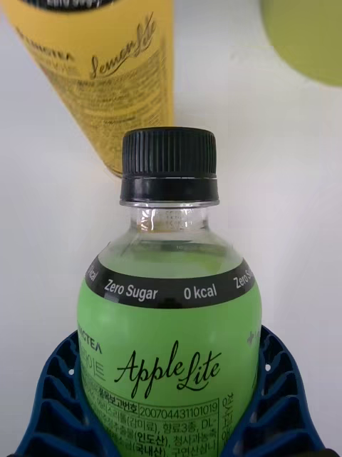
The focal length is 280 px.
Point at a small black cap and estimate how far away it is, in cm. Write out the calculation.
Location: (162, 164)
Opposite edges: (169, 127), (169, 202)
Apparent size = 202 - 127 = 75 px
Actual size ~ 2.4 cm
Depth = focal length * actual size / apparent size = 280 * 2.4 / 75 = 9.0 cm
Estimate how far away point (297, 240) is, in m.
0.229
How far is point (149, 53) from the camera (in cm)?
9.8
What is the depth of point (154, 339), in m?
0.079
